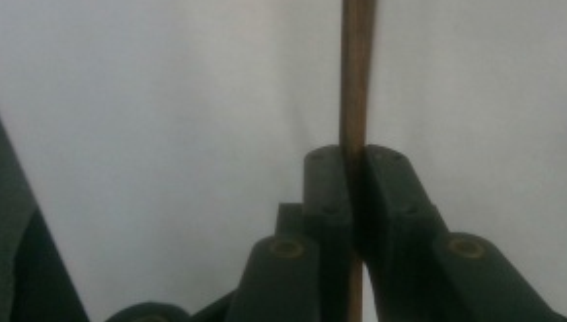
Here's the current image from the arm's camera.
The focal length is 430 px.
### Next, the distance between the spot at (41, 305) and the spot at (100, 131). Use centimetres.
Roughly 11.4 centimetres.

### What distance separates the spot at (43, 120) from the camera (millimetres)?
About 149 millimetres from the camera.

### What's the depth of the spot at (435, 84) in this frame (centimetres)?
Close to 14.2 centimetres.

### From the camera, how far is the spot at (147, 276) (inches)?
Its depth is about 6.0 inches.

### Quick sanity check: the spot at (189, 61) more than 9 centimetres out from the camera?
Yes.

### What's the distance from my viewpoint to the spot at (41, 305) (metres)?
It's about 0.212 metres away.

